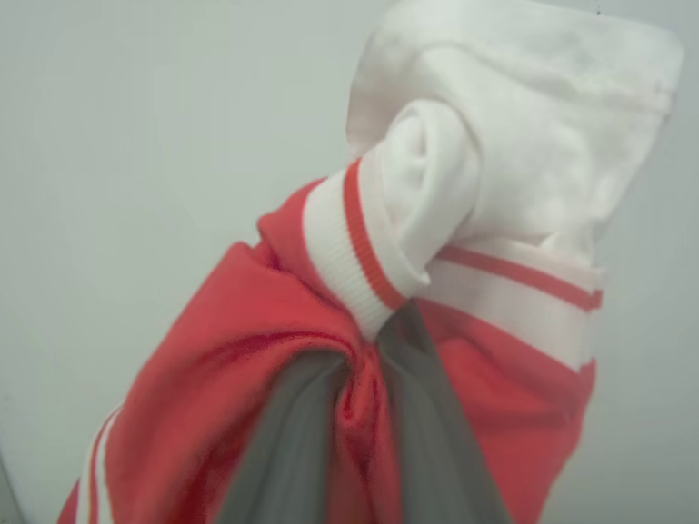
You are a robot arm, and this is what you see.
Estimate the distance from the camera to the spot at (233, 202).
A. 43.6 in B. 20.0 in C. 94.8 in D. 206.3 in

B.

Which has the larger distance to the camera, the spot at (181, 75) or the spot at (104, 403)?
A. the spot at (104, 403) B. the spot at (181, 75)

A.

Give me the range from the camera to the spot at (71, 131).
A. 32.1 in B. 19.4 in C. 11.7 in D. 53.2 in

B.

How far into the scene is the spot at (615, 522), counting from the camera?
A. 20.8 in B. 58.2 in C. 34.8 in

A.

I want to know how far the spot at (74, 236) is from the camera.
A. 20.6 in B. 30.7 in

A.

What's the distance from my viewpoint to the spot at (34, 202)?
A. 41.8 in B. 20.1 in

B.

